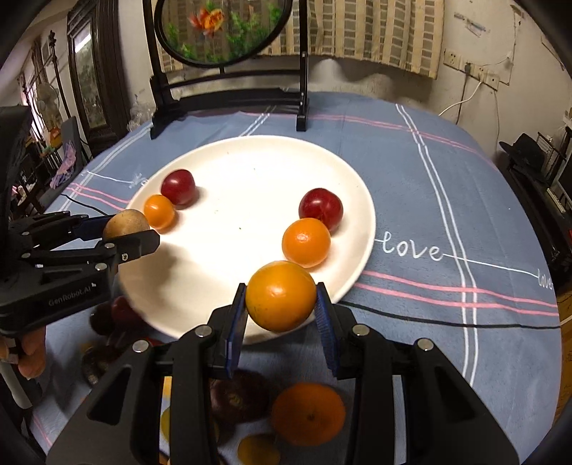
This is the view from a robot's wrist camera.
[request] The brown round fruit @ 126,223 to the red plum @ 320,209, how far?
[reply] ~155 millimetres
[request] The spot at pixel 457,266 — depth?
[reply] ~164 millimetres
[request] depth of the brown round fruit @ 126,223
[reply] ~133 millimetres
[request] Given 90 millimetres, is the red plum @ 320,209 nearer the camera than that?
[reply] No
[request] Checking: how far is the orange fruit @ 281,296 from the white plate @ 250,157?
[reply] ~223 millimetres
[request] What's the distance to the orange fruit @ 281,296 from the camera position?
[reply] ~100 millimetres
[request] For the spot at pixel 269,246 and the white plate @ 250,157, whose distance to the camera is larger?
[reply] The white plate @ 250,157
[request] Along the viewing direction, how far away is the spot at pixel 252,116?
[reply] ~421 millimetres
